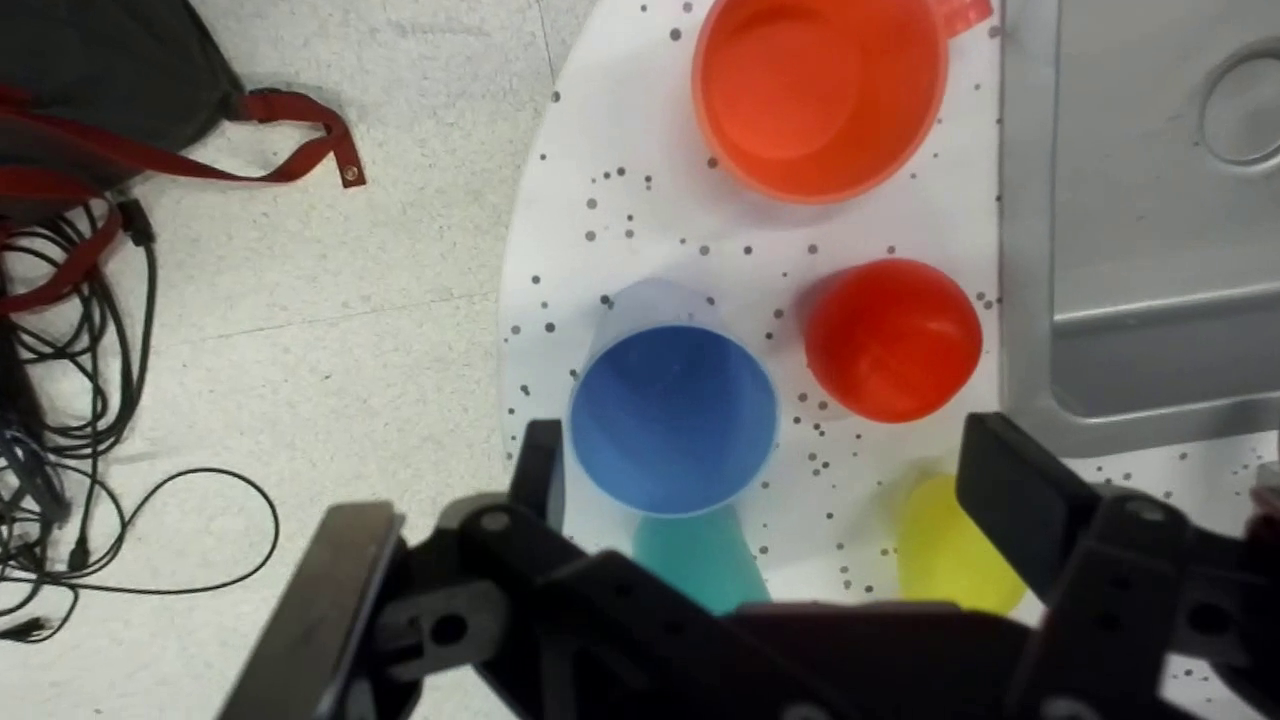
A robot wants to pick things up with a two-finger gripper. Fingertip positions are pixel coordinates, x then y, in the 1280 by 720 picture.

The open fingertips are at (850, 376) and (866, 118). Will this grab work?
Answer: No

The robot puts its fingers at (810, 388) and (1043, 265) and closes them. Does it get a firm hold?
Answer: No

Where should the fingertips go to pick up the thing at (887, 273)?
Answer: [[870, 429], [883, 222]]

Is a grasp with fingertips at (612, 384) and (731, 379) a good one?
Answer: No

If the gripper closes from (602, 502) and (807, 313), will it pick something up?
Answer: Yes

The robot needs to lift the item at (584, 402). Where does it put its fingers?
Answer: [[539, 391], [805, 372]]

